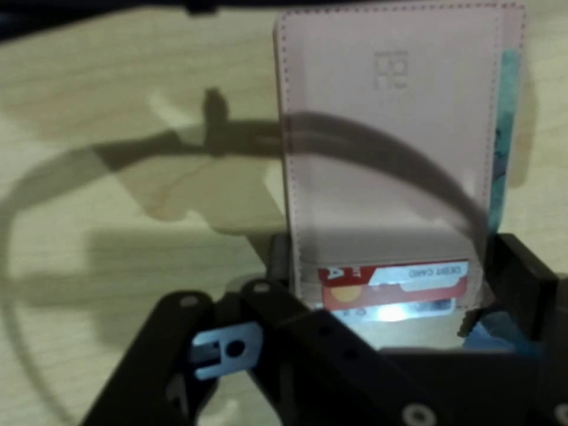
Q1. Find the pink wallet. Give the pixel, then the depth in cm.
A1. 389,195, 14.2 cm

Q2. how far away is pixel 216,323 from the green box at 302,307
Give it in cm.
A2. can't see any green box

